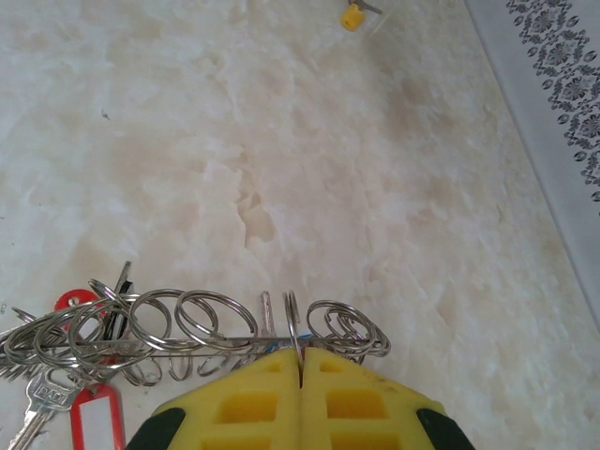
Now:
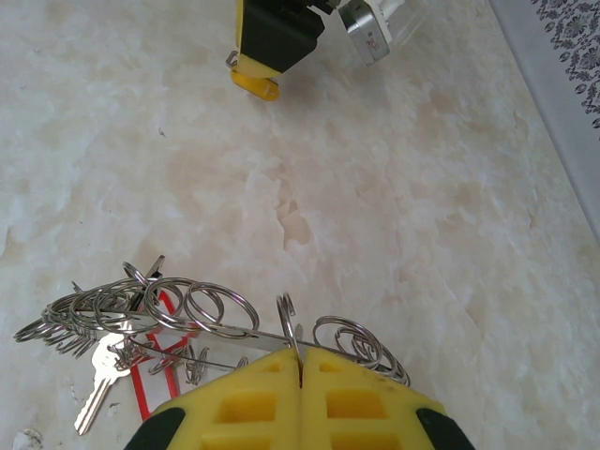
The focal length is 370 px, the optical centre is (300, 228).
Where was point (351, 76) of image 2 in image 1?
[320, 60]
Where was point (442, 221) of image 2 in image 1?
[413, 216]
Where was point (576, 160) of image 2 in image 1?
[541, 155]
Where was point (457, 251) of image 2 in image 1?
[428, 248]
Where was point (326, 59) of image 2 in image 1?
[294, 41]
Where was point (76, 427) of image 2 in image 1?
out of view
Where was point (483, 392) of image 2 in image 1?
[453, 393]
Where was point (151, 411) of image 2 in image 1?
[87, 437]
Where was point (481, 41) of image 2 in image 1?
[452, 32]
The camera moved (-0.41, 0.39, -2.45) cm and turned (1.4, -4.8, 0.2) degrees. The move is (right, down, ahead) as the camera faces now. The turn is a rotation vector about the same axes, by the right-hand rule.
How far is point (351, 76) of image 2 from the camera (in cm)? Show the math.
Match in image 1: (320, 60)
Lens distortion: small
Corrected for the turn = (320, 60) rotated by (-1.4, 4.8, -0.2) degrees = (350, 69)
Parallax in y = 69 - 76 = -7 px, too small to triangulate
Depth by eye ≈ 40.6 cm
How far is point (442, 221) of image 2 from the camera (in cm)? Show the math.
Match in image 1: (413, 216)
Lens distortion: small
Corrected for the turn = (413, 216) rotated by (-1.4, 4.8, -0.2) degrees = (448, 224)
Parallax in x = 448 - 442 = 6 px, too small to triangulate
Depth by eye ≈ 37.6 cm
